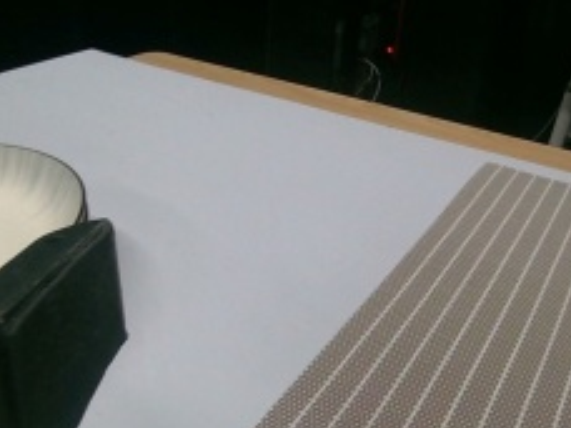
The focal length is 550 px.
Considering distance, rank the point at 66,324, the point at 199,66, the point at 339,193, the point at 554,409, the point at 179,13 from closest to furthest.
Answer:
the point at 66,324 → the point at 554,409 → the point at 339,193 → the point at 199,66 → the point at 179,13

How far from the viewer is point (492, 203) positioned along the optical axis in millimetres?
362

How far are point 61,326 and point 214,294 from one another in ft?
0.698

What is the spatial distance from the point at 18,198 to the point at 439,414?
0.255 m

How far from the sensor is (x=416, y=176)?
399mm

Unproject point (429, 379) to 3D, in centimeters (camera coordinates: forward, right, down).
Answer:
(23.3, 6.3, 7.2)

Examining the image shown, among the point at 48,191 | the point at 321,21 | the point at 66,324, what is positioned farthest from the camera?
the point at 321,21

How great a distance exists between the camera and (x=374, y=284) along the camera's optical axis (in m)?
0.291

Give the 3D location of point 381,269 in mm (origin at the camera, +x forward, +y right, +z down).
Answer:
(302, 54, 31)

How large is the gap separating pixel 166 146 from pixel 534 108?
4.979 feet

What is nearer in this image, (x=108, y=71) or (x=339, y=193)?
(x=339, y=193)

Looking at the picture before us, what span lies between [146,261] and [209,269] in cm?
3.7

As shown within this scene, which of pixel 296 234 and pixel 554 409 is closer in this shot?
pixel 554 409

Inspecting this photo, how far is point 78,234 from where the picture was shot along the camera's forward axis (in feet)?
0.281

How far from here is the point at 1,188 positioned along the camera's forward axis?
12.75 inches

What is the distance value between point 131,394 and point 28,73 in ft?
1.515

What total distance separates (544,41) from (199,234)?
1.570m

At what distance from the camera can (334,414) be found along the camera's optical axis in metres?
0.218

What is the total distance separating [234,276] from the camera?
297 mm

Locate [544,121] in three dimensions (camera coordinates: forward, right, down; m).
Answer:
(1.648, 0.798, -0.284)

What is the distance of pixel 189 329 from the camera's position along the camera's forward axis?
263 mm

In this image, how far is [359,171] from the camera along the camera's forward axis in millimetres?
405

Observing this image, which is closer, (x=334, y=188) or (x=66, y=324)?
(x=66, y=324)
